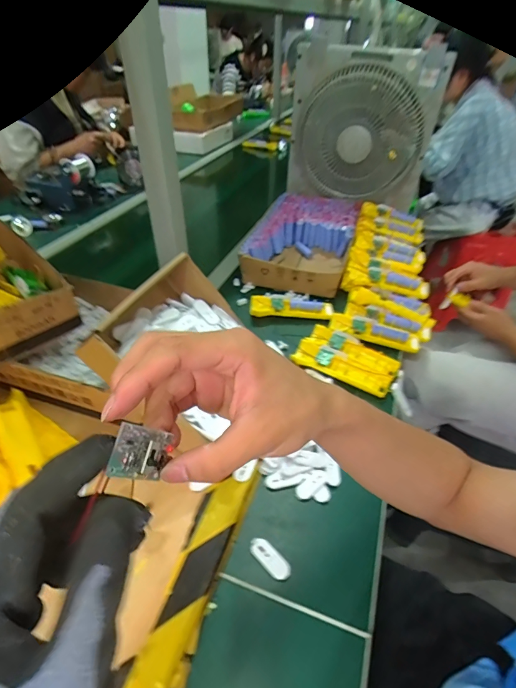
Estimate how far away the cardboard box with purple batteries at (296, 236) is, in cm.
91.5
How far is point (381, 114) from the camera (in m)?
0.891
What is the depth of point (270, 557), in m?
0.418
